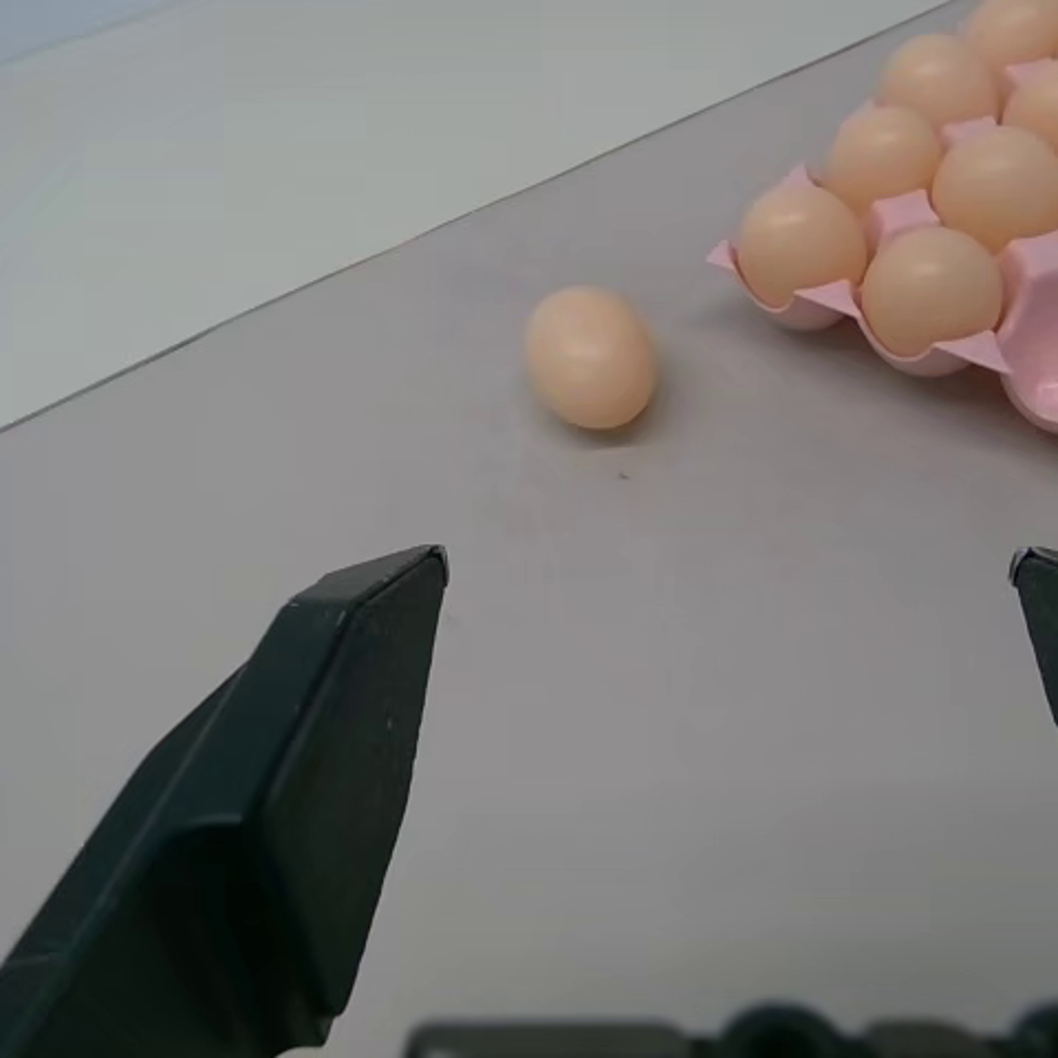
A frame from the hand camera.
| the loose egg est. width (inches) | 1.5 |
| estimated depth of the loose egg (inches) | 9.8 |
